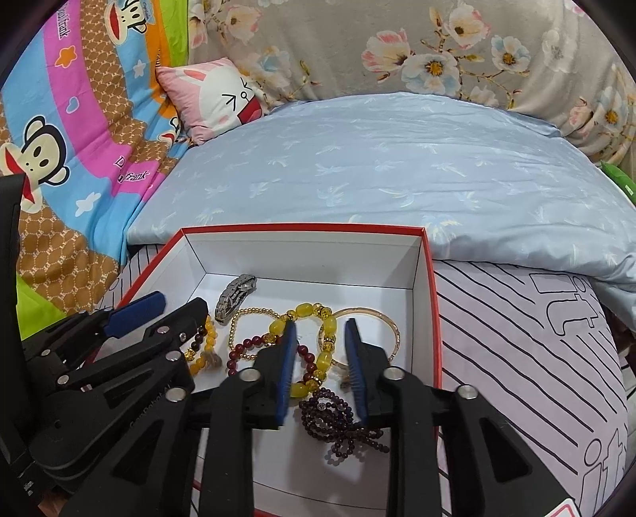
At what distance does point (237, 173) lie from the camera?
1.208 ft

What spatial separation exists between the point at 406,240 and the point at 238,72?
996 mm

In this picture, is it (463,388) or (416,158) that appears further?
(416,158)

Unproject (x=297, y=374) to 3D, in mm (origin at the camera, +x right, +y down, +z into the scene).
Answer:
(-16, 76, 165)

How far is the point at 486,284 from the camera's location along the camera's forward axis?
189 millimetres

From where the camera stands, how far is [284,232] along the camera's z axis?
19.5cm

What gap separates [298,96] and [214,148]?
485 millimetres

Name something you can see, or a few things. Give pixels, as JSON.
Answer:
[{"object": "dark red bead strand", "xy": [248, 344]}]

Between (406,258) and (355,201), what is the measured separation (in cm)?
10.3

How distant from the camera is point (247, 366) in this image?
0.173 metres

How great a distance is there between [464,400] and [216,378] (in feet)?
0.568

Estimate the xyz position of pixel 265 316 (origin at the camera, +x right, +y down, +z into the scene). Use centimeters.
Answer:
(-4.6, 4.2, 20.6)

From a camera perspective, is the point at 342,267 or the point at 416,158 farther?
the point at 416,158

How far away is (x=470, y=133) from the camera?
17.19 inches

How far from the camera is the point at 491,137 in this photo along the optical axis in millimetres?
419

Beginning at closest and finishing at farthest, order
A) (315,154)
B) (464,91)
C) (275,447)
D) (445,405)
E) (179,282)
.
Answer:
(445,405) → (275,447) → (179,282) → (315,154) → (464,91)

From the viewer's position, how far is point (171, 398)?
6.0 cm

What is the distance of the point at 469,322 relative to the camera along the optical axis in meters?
0.168
